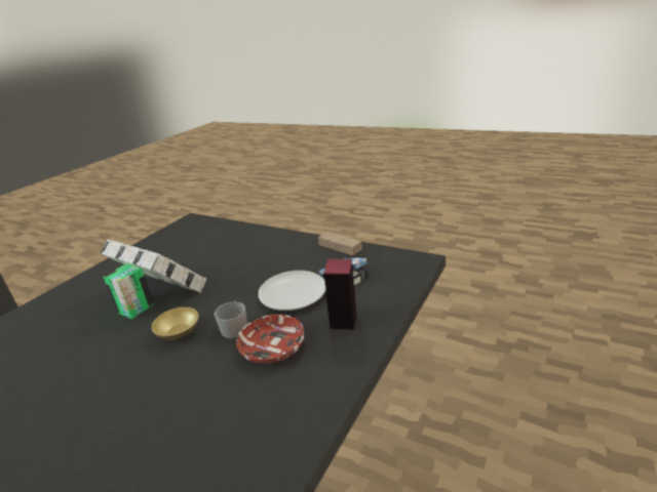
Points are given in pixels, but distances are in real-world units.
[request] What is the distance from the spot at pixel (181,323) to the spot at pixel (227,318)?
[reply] approximately 9 centimetres
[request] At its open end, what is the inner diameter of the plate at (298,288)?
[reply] approximately 13 centimetres
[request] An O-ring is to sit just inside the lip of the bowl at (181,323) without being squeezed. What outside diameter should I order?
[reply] approximately 8 centimetres
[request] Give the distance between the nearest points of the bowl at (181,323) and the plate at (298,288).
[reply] approximately 12 centimetres
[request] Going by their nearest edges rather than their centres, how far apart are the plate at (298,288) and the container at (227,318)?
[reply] approximately 5 centimetres
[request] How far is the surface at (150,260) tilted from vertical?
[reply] approximately 50 deg
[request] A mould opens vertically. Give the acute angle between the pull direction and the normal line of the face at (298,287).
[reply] approximately 0 deg
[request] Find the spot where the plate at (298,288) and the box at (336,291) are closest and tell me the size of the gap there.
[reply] approximately 4 centimetres
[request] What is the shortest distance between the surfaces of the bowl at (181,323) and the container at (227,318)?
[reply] approximately 4 centimetres
